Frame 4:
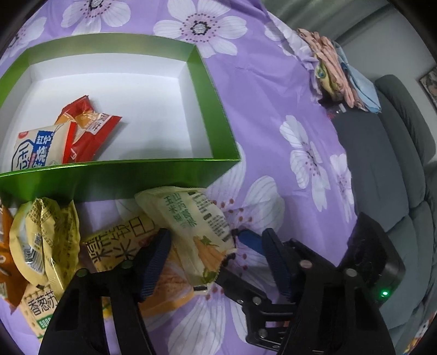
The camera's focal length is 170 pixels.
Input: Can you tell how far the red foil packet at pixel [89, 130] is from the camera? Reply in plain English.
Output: From where the picture was taken, the red foil packet at pixel [89, 130] is about 4.7 in away.
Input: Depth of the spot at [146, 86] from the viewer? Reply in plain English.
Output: The camera depth at the spot at [146, 86] is 7.6 in.
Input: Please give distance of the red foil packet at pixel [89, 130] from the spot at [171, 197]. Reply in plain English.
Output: A string stretched from the red foil packet at pixel [89, 130] to the spot at [171, 197] would measure 4.2 in.
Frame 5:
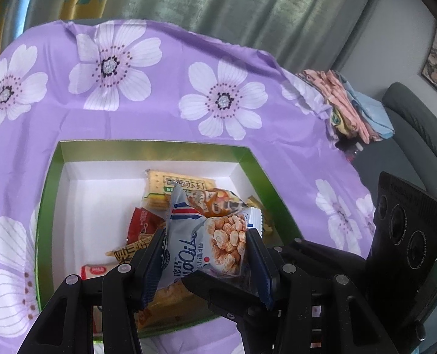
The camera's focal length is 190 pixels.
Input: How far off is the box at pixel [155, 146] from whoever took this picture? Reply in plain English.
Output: The distance from the camera to the box at pixel [155, 146] is 8.7 in.
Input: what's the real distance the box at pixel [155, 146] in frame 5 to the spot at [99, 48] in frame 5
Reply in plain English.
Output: Measured in 3D, the distance from the box at pixel [155, 146] in frame 5 to the spot at [99, 48] in frame 5 is 11.8 in.
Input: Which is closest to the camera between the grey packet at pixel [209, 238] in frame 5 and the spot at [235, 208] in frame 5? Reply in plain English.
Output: From the camera's viewpoint, the closer of the grey packet at pixel [209, 238] in frame 5 and the spot at [235, 208] in frame 5 is the grey packet at pixel [209, 238] in frame 5.
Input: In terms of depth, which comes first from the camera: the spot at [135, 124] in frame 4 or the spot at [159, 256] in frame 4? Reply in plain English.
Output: Between the spot at [159, 256] in frame 4 and the spot at [135, 124] in frame 4, the nearer to the camera turns out to be the spot at [159, 256] in frame 4.
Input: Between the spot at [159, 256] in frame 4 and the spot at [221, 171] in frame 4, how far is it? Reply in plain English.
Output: The distance of the spot at [221, 171] in frame 4 from the spot at [159, 256] in frame 4 is about 3.2 in.
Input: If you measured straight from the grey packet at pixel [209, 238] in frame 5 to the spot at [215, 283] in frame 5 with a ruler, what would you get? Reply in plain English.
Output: From the grey packet at pixel [209, 238] in frame 5 to the spot at [215, 283] in frame 5 it is 1.0 in.
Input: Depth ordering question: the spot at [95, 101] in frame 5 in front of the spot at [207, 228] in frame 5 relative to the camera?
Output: no
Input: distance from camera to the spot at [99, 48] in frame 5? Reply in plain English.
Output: The spot at [99, 48] in frame 5 is at a depth of 10.6 in.
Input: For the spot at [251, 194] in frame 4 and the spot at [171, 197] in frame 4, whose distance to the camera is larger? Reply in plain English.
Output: Of the spot at [251, 194] in frame 4 and the spot at [171, 197] in frame 4, the one farther from the camera is the spot at [251, 194] in frame 4.
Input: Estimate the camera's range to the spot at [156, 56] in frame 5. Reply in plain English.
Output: The range from the camera to the spot at [156, 56] in frame 5 is 13.5 in.
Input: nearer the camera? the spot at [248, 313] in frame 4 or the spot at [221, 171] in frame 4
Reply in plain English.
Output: The spot at [248, 313] in frame 4 and the spot at [221, 171] in frame 4 differ in depth, and the closer of them is the spot at [248, 313] in frame 4.
